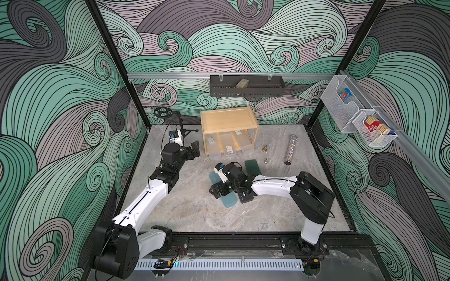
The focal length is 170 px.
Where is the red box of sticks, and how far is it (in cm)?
(372, 123), 67.5 cm
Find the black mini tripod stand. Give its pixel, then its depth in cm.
(162, 112), 95.0 cm
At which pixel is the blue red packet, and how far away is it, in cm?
(345, 95), 85.2 cm
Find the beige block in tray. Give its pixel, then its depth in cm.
(243, 83), 92.8 cm
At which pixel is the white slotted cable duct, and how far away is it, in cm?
(296, 264), 70.4 cm
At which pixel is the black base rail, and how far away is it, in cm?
(339, 244), 76.1 cm
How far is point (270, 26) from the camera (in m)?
0.805
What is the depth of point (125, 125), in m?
1.002
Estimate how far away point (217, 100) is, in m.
1.132
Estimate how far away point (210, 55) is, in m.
0.903
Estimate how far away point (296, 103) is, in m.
1.154
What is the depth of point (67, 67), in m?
0.624
